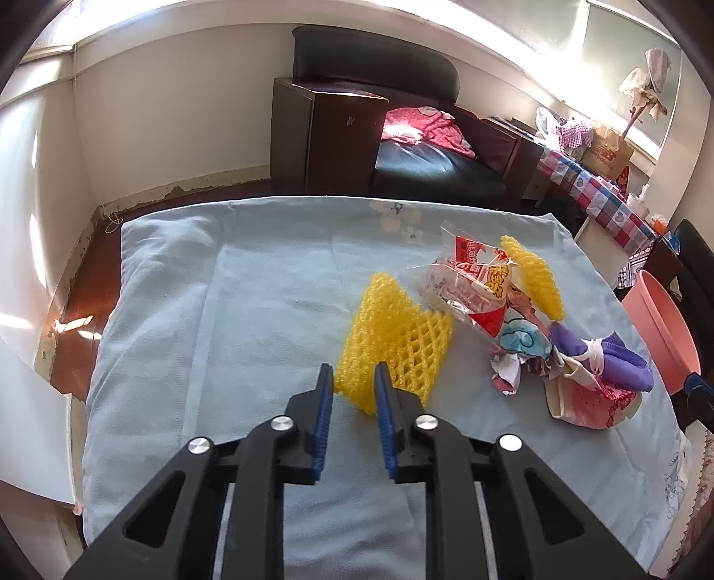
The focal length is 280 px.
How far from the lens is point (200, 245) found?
0.177m

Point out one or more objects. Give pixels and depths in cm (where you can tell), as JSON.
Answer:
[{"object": "purple cloth", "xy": [621, 366]}, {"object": "light blue cloth-covered table", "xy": [267, 286], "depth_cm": 17.5}, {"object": "clear red-printed wrapper", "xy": [468, 286]}, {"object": "yellow foam net", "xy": [392, 348]}]

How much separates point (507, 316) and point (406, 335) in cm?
7.0

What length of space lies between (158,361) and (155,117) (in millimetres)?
1275

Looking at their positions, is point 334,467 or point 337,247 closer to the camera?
point 334,467

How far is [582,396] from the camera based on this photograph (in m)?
0.131

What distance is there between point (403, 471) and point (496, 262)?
0.500 feet

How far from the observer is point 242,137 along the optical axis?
1023mm

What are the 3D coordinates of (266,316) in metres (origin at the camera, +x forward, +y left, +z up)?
(0.160, 0.054, -0.008)

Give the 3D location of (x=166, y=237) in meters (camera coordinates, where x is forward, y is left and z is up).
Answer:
(0.165, 0.141, 0.049)

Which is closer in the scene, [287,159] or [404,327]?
[404,327]

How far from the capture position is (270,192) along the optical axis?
3.822ft

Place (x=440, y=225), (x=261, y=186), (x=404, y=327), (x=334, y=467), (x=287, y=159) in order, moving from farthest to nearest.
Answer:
(x=261, y=186) > (x=287, y=159) > (x=440, y=225) > (x=404, y=327) > (x=334, y=467)

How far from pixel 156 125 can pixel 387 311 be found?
133.1 cm

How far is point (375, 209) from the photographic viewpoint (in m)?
0.229

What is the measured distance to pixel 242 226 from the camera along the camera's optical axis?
19.7cm

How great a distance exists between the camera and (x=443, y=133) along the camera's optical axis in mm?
916

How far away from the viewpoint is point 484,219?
0.263m
